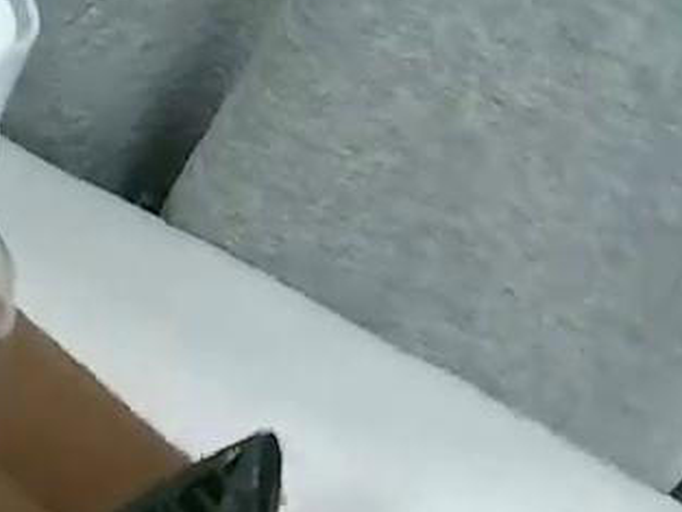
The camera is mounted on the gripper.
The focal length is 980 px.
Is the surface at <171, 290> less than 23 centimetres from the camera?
no
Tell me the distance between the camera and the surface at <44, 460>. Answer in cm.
23.3
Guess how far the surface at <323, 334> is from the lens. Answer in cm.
31.9
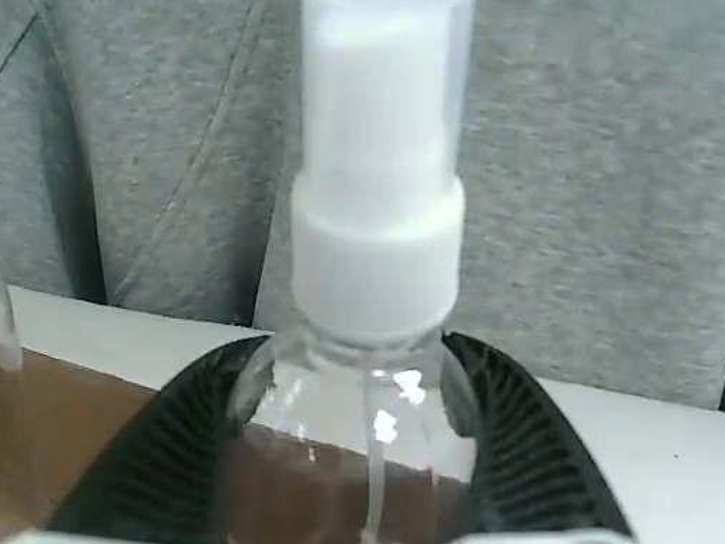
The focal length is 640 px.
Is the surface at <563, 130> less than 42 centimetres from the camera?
yes
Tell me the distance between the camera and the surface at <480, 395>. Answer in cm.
10.9
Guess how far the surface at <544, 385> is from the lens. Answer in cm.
25.8
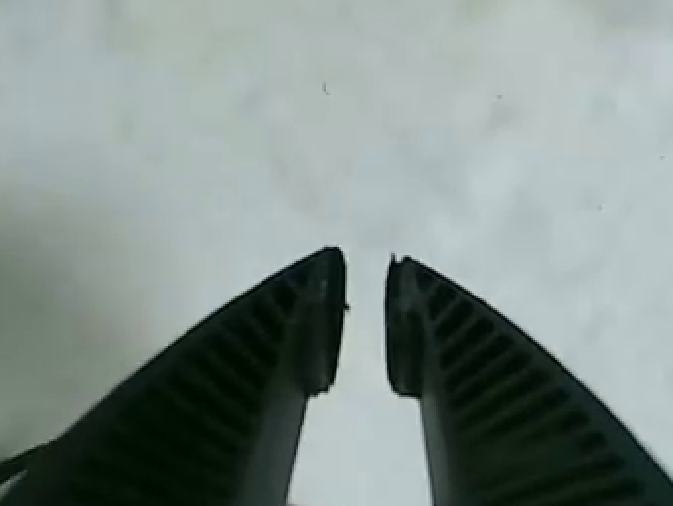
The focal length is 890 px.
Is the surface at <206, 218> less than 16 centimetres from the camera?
no
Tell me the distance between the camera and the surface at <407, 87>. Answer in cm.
18.6
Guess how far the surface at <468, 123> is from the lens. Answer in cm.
18.9
